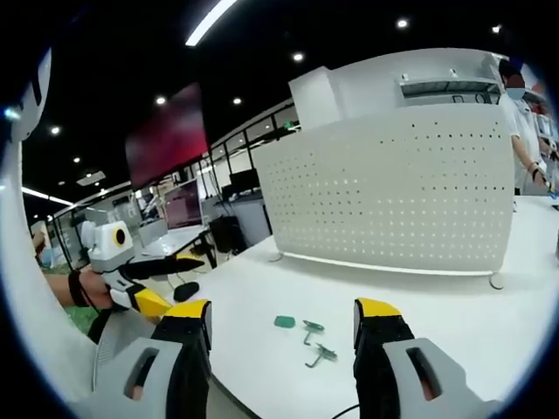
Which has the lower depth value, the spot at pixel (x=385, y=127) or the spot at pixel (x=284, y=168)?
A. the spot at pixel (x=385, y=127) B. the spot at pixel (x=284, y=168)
A
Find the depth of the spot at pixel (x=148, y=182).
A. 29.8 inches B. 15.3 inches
A
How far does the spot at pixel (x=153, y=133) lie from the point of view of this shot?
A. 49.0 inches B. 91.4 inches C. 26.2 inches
C
